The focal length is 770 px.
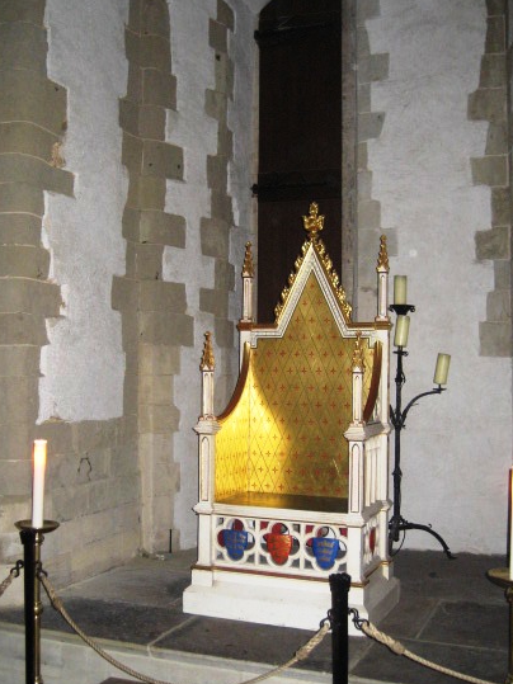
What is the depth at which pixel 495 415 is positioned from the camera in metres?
4.88

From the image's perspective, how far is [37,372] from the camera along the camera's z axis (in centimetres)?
378

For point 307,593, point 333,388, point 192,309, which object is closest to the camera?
point 307,593

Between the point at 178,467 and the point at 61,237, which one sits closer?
the point at 61,237

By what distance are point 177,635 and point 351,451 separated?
1.10m

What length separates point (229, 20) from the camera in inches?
217

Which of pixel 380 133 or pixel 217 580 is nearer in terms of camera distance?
pixel 217 580

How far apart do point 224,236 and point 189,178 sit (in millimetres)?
521

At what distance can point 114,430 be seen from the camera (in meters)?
4.44

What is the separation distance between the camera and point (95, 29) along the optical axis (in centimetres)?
429

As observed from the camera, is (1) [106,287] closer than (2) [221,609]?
No

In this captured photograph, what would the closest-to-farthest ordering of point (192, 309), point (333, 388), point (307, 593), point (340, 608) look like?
point (340, 608)
point (307, 593)
point (333, 388)
point (192, 309)

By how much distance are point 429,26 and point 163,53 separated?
1782 millimetres

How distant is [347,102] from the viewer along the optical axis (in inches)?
222

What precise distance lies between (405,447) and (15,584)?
2573 millimetres

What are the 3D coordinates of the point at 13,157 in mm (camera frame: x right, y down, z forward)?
(-1176, -891, 3719)

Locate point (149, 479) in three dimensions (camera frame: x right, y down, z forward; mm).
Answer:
(-653, 834, 4692)

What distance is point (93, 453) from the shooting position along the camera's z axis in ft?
13.9

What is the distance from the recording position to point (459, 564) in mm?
4635

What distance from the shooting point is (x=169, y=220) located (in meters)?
4.79

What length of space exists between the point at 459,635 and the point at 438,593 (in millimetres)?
683

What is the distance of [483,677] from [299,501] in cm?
130

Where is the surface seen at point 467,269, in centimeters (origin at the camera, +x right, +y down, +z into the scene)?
(136, -47, 496)
